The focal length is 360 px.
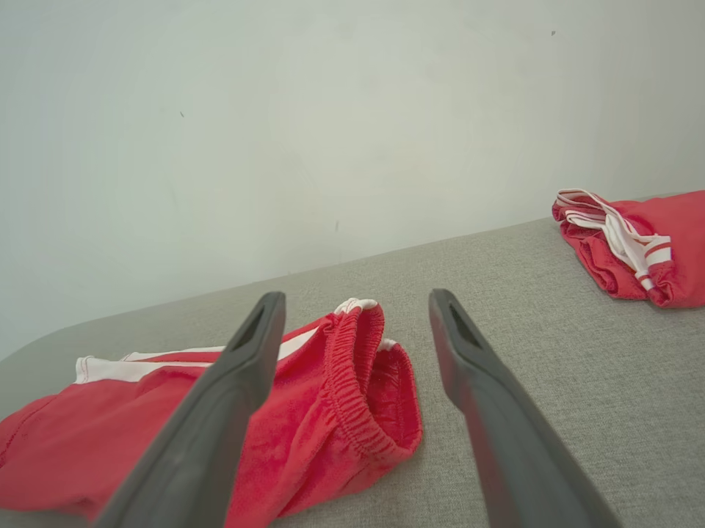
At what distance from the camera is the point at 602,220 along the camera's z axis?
32.5cm

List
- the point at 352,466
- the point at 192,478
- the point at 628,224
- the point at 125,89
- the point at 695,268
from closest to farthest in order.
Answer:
the point at 192,478 < the point at 352,466 < the point at 695,268 < the point at 628,224 < the point at 125,89

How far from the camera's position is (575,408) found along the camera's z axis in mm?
189

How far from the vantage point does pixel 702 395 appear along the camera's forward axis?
17.4 centimetres

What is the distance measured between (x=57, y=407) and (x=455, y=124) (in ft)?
1.953

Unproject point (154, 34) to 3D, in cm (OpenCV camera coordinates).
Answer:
(-29.9, -34.6, 56.8)

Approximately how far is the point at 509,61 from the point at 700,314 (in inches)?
17.49

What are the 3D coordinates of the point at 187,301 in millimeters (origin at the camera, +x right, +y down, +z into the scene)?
(-227, 52, 500)

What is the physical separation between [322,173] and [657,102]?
522mm

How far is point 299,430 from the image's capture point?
191 millimetres

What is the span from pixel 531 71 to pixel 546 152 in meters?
0.119

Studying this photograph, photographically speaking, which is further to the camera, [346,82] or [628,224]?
[346,82]

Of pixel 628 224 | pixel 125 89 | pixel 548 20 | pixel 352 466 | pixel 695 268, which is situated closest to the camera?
pixel 352 466

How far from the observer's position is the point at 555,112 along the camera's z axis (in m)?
0.539

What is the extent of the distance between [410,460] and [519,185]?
0.523 m

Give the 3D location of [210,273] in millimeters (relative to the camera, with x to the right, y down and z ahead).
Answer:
(-282, 18, 725)

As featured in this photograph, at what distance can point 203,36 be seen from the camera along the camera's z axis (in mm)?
560

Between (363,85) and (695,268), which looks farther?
(363,85)

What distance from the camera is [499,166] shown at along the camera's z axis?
580 millimetres

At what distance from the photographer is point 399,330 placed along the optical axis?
0.961 feet

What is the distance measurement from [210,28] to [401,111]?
12.05 inches

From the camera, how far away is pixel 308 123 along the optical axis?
0.592 m

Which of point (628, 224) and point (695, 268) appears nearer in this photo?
point (695, 268)
